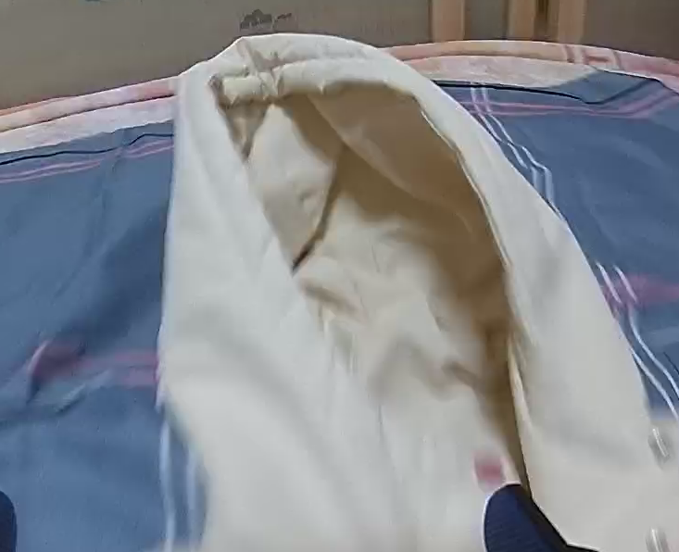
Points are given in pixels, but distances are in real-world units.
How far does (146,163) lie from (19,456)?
1.073 ft

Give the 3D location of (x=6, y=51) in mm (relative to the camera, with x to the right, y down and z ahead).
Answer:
(-448, -329, 655)

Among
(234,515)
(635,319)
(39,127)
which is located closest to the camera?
(234,515)

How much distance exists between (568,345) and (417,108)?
5.10 inches

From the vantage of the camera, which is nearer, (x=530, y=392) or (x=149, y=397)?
(x=530, y=392)

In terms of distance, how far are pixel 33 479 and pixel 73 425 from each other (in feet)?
0.125

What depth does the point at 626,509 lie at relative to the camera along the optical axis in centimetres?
22.4

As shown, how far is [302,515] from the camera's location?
0.730ft

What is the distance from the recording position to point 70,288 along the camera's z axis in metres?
0.362

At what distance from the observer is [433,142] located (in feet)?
0.861

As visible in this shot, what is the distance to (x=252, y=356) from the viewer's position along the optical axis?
24.1cm

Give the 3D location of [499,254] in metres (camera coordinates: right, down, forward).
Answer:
(0.068, -0.010, 0.236)

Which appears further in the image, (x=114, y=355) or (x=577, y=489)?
(x=114, y=355)

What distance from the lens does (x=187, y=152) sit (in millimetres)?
274

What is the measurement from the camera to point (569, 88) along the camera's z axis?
699 mm

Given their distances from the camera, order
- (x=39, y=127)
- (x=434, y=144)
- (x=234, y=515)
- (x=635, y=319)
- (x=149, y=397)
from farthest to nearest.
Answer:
(x=39, y=127) > (x=635, y=319) > (x=149, y=397) > (x=434, y=144) > (x=234, y=515)

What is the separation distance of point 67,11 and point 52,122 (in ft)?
0.555

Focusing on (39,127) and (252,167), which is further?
(39,127)

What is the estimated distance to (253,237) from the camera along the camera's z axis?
0.247m

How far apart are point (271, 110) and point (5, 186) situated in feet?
1.113

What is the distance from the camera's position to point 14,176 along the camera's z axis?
524 millimetres

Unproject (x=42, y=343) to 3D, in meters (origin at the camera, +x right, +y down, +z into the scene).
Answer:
(-0.184, 0.040, 0.319)

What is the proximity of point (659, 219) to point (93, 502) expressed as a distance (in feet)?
1.726
